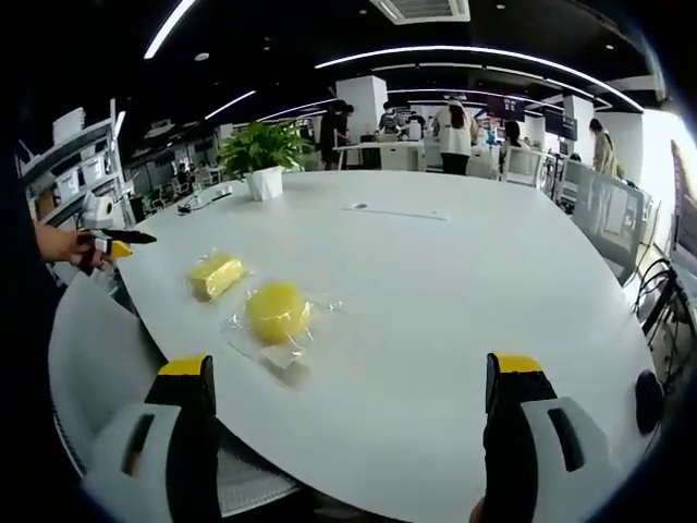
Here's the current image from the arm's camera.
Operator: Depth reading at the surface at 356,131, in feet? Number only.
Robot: 15.6
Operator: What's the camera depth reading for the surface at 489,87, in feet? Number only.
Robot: 12.2
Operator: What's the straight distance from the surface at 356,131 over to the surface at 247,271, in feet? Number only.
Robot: 17.2
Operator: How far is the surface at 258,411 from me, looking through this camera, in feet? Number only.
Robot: 0.6
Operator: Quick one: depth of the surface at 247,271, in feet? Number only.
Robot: 1.3
